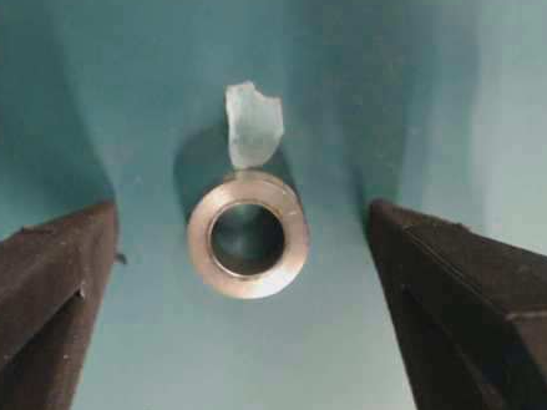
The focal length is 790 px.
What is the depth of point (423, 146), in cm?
16.9
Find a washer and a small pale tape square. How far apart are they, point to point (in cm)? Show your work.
Washer: at (248, 233), depth ≈ 17.3 cm
Small pale tape square: at (254, 123), depth ≈ 16.8 cm
Offset across the image ≈ 2.4 cm
Depth offset = 17.3 - 16.8 = 0.5 cm
Total distance = sqrt(offset across the image^2 + depth offset^2) = sqrt(2.4^2 + 0.5^2) = 2.5 cm
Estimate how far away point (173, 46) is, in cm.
16.4
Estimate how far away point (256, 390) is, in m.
0.180
